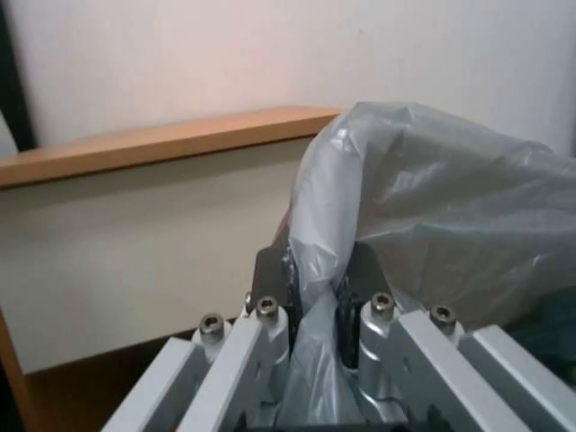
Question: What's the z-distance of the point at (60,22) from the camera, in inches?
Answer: About 19.9 inches

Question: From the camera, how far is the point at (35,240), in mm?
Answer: About 284 millimetres

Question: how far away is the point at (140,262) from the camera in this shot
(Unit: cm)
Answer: About 31.2 centimetres

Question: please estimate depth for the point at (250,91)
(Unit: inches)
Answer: About 23.7 inches

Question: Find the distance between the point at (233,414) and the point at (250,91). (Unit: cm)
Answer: About 58.6 centimetres

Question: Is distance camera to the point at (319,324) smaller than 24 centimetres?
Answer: Yes

